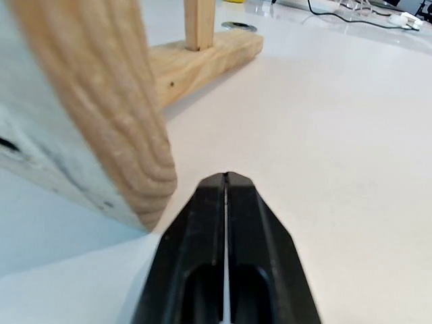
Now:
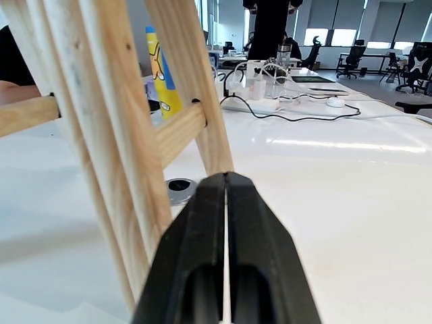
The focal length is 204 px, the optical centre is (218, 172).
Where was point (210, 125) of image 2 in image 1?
out of view
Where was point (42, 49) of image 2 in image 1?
out of view
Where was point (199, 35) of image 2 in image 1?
out of view
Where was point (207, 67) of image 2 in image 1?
out of view
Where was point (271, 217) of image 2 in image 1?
on the gripper
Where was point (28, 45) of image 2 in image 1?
out of view
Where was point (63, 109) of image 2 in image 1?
out of view
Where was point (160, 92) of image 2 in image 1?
out of view
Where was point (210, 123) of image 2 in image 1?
out of view
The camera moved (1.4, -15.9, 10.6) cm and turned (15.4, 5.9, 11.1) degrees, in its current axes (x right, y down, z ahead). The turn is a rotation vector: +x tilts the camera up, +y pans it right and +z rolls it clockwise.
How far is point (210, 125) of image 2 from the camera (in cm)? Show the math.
In image 1: out of view, so can't triangulate
Estimated depth ~ 18.2 cm
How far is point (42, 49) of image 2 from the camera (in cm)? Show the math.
In image 1: out of view, so can't triangulate
Estimated depth ~ 8.4 cm
